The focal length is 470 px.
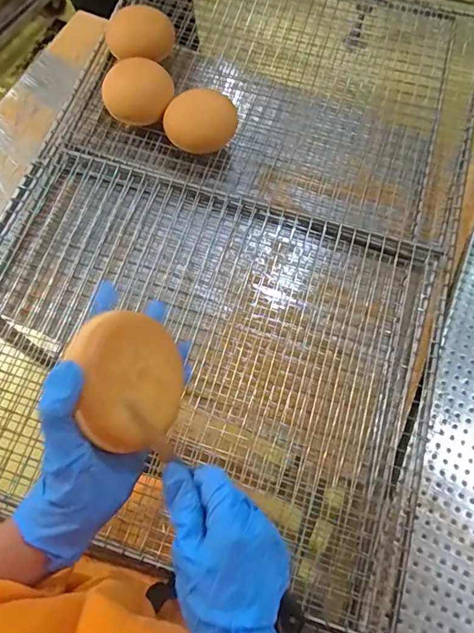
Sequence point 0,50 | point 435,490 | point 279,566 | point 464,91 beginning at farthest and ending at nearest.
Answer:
point 0,50 > point 464,91 > point 435,490 > point 279,566

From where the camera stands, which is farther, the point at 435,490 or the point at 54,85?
the point at 54,85

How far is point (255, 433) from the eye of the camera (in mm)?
533

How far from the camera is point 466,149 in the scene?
659mm

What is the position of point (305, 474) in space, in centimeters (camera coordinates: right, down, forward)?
(7.5, 17.4, 52.3)

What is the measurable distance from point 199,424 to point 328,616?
22.6 centimetres

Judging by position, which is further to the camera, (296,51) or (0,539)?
(296,51)

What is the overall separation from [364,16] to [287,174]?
31.5 centimetres

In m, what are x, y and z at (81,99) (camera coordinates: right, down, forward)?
(-0.230, -0.321, 0.680)

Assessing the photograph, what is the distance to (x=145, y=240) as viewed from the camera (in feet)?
2.010

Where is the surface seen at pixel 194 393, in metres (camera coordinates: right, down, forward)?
(-0.049, 0.088, 0.543)

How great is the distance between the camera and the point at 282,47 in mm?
723

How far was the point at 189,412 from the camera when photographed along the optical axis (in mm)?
535

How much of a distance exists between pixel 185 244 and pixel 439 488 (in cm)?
41.6

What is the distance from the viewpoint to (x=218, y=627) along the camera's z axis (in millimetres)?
288

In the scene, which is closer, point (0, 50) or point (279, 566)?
point (279, 566)

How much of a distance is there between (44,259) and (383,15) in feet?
2.104

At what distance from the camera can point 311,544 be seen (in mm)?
497

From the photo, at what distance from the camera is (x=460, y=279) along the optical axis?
24.45 inches

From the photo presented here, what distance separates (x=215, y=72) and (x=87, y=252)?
34.9cm

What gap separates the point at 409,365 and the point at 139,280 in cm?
34.7

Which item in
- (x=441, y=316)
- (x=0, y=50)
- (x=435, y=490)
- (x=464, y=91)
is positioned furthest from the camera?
(x=0, y=50)

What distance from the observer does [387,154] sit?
2.207 feet
